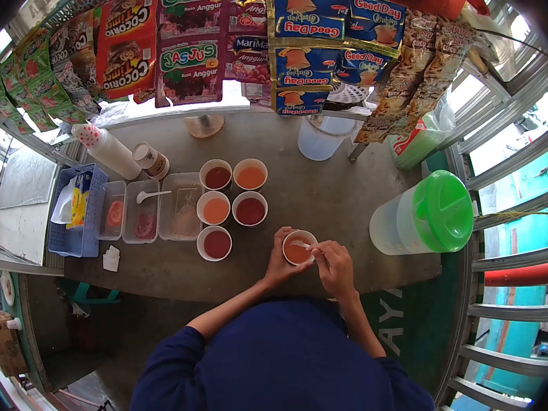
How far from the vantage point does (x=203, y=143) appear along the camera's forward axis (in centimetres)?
58.5

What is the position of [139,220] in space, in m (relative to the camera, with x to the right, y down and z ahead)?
(-0.373, 0.039, 0.498)

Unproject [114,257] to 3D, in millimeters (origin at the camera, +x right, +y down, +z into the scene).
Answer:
(-451, 145, 460)

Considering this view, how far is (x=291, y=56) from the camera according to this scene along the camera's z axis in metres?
0.204

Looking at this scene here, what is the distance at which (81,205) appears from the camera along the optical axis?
42.8 cm

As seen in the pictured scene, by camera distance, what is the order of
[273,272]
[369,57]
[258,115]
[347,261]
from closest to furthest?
1. [369,57]
2. [347,261]
3. [273,272]
4. [258,115]

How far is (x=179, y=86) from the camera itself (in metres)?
0.179

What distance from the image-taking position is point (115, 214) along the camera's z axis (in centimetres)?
49.7

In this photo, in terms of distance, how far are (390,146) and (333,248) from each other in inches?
18.02

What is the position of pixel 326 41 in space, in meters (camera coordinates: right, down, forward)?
(0.062, -0.189, 0.183)

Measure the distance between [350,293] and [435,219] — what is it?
20.3cm

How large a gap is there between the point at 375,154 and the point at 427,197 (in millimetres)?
344

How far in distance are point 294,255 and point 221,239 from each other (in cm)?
18.3

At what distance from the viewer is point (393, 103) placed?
0.282 meters

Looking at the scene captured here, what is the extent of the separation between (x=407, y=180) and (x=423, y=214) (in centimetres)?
34.3

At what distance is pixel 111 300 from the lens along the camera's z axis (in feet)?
3.334

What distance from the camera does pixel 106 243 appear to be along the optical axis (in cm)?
47.4

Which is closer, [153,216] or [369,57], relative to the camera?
[369,57]

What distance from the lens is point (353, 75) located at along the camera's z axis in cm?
23.1

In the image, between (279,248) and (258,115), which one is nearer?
(279,248)

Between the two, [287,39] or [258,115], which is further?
[258,115]

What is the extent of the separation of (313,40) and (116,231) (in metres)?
0.647

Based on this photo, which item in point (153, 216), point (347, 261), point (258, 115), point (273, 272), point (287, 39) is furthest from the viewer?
point (258, 115)
